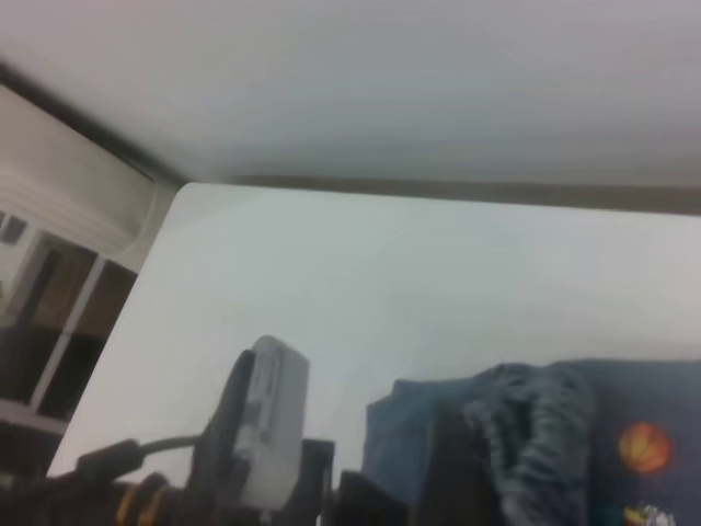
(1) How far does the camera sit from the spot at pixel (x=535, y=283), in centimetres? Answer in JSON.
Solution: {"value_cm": 47.6}
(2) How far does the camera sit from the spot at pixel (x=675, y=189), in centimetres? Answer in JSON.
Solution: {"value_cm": 48.9}
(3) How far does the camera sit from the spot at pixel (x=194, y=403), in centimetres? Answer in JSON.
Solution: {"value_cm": 68.2}
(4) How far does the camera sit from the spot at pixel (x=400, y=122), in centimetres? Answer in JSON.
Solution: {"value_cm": 56.1}
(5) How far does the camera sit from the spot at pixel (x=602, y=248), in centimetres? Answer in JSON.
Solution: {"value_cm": 45.3}
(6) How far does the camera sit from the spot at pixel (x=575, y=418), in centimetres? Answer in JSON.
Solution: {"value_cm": 41.3}
